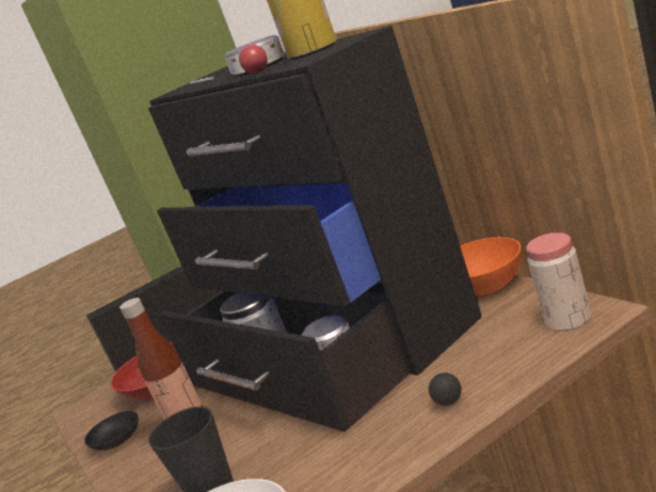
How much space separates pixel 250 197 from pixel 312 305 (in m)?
0.241

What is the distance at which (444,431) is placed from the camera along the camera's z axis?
0.988 metres

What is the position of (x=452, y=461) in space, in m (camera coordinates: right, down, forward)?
(0.152, 0.264, 0.952)

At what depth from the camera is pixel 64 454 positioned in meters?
2.738

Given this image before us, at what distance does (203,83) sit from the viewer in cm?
124.8

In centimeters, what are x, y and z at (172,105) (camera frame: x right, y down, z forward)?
(-23.8, -21.6, 121.6)

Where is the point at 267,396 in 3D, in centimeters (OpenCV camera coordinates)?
(-8.9, 22.3, 116.1)

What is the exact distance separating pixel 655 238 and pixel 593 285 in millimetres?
173

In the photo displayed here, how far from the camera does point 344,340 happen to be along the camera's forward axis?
1047mm

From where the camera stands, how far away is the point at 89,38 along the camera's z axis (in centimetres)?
257.4

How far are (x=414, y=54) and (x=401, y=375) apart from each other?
1.841 ft

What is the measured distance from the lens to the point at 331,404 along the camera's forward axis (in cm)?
103.9

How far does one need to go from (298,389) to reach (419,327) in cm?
19.5

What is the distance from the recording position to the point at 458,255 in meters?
1.183

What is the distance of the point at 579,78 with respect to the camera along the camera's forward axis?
1064 mm

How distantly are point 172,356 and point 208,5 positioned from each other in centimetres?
189.2

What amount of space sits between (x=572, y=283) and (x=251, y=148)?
48.6cm

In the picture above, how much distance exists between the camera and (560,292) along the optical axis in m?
1.077
